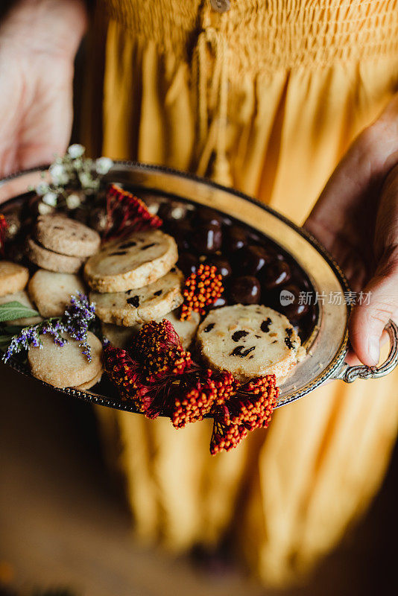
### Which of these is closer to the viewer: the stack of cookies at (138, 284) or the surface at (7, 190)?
The stack of cookies at (138, 284) is closer.

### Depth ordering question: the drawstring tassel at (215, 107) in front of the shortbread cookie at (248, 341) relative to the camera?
no

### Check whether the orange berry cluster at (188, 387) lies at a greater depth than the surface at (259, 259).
no

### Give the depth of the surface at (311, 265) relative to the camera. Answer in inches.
Its depth is about 17.1 in.

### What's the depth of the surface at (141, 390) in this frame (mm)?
355 mm, roughly.

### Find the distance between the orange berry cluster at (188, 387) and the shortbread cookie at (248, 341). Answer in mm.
My estimate is 52 mm.

